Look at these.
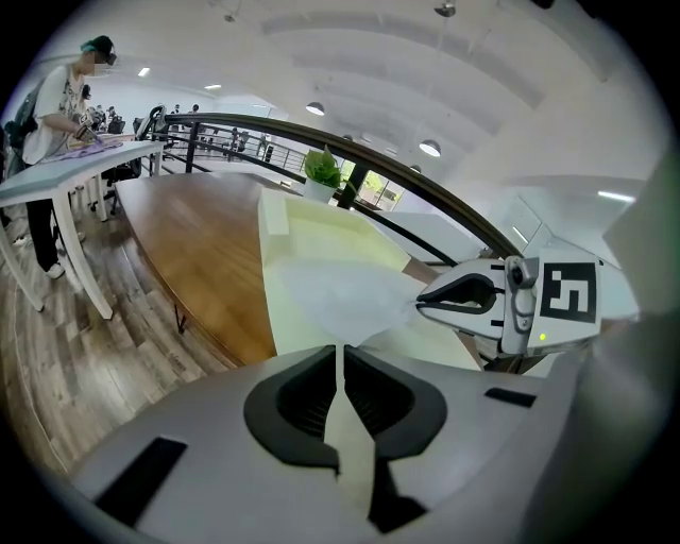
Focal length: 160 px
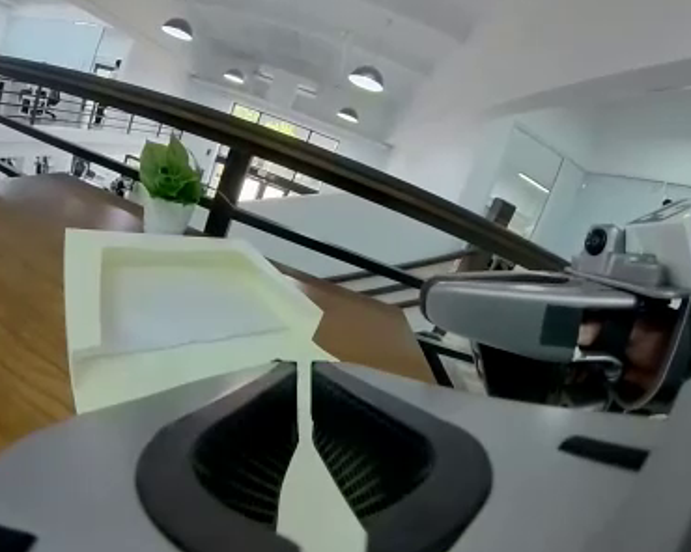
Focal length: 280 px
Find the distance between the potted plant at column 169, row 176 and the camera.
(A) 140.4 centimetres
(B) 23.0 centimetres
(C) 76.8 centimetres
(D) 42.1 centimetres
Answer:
D
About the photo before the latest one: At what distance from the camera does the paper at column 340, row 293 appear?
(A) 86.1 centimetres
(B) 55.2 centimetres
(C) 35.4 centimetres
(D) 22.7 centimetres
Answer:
D
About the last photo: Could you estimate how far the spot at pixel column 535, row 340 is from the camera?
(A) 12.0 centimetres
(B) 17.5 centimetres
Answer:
A
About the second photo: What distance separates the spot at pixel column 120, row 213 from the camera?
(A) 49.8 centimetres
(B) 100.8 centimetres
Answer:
A
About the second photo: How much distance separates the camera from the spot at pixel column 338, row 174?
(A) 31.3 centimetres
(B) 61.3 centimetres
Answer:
B
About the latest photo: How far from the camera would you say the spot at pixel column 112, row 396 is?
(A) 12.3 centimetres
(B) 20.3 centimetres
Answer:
B
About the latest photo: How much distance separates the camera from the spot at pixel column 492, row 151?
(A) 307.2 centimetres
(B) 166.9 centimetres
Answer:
A
